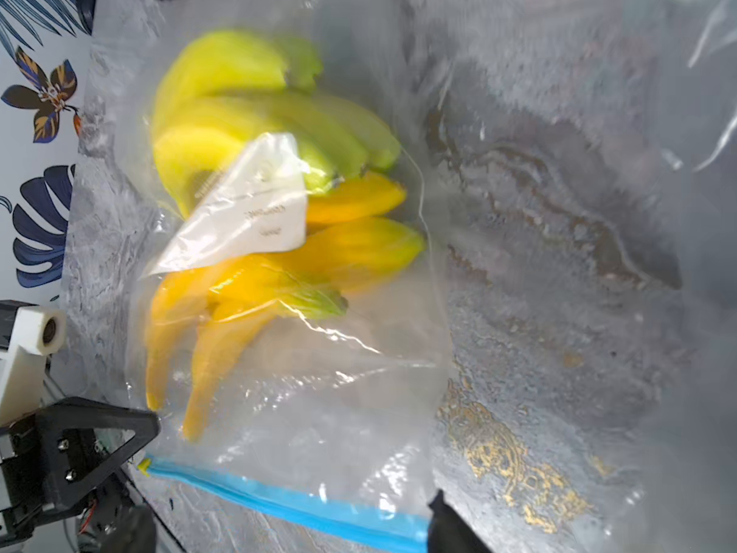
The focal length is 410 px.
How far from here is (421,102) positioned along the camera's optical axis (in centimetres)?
24.0

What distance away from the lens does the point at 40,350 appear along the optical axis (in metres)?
0.260

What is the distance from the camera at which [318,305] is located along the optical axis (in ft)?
0.644

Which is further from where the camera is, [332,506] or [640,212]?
[332,506]

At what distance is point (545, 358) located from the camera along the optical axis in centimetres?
19.3

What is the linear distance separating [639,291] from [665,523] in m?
0.079

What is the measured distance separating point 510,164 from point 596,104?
0.037m

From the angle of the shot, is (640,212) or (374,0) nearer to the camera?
(640,212)

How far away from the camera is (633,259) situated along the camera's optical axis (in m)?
0.180

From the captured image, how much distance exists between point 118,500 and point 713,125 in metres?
0.523

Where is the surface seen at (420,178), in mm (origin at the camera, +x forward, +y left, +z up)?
(236, -26, 50)

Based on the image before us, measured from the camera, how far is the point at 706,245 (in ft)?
0.556

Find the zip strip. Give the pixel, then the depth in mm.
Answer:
(297,502), 256 mm

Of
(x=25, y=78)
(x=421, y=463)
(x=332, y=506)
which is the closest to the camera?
(x=421, y=463)

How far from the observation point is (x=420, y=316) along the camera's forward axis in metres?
0.227

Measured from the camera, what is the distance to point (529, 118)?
20.8cm

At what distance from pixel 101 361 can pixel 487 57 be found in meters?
0.514

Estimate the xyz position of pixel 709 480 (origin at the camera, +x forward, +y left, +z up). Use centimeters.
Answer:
(16.2, -11.4, -6.6)
